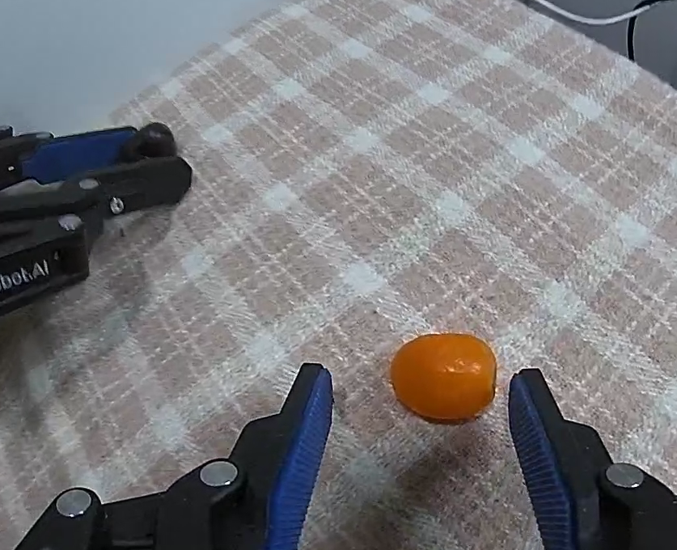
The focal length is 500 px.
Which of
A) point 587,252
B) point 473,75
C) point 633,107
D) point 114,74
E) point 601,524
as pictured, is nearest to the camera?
point 601,524

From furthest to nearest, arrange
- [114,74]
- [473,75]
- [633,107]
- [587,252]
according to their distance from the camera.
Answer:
[114,74] > [473,75] > [633,107] > [587,252]

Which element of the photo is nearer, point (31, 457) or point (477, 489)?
point (477, 489)

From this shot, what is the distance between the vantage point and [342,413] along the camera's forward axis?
0.463ft

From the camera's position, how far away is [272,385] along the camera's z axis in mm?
148

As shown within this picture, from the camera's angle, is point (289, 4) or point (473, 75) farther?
point (289, 4)

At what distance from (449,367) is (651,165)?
11.4 centimetres

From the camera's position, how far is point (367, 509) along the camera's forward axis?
12.7cm

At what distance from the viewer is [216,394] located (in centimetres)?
15.0

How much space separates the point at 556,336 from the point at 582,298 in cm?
1.5

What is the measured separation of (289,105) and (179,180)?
5.8cm

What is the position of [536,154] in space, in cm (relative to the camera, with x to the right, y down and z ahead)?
(7.2, -4.5, 16.9)

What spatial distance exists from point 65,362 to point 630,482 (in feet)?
0.59

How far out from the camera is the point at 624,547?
0.06m

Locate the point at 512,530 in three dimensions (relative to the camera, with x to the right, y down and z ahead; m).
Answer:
(0.044, 0.069, 0.115)

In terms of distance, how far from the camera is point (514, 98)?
184mm

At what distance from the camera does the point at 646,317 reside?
0.13m

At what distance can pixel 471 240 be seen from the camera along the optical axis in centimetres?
15.8

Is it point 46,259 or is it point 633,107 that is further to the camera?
point 633,107

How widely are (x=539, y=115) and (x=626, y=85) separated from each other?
1.81 inches

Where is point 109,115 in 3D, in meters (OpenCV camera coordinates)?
(-0.122, -0.081, 0.233)

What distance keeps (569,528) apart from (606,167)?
5.50 inches

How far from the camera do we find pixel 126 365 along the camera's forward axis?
0.531 ft
